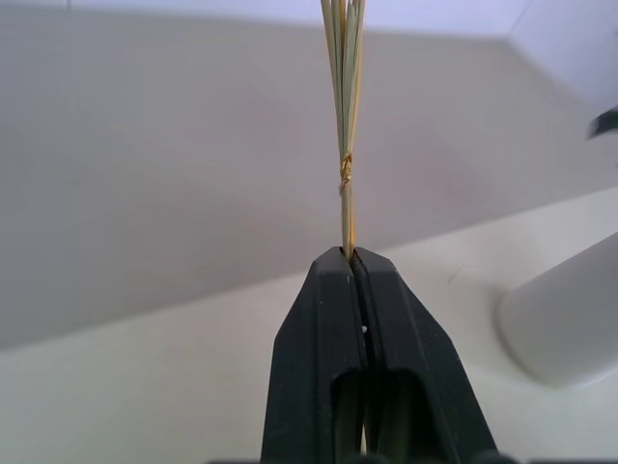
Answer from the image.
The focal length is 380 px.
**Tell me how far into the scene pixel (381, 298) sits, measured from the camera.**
0.070 meters

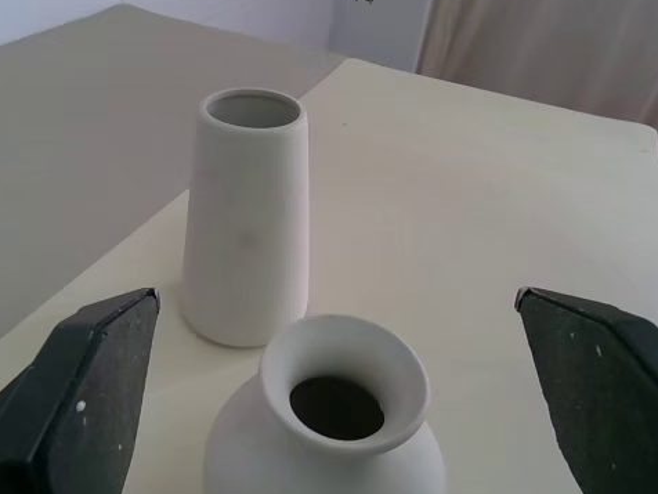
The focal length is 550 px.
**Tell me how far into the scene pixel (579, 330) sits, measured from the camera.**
0.085 meters

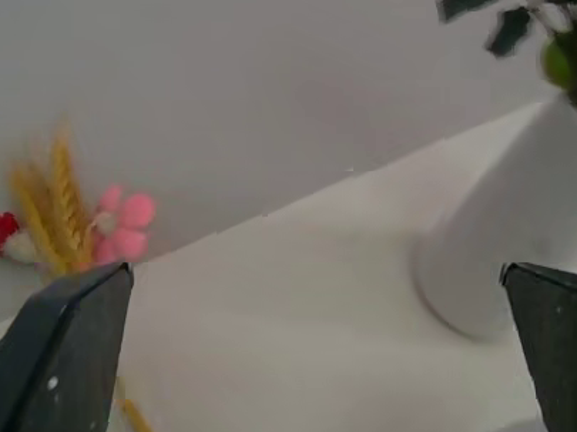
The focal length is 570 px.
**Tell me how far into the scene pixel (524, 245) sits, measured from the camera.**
0.285 meters

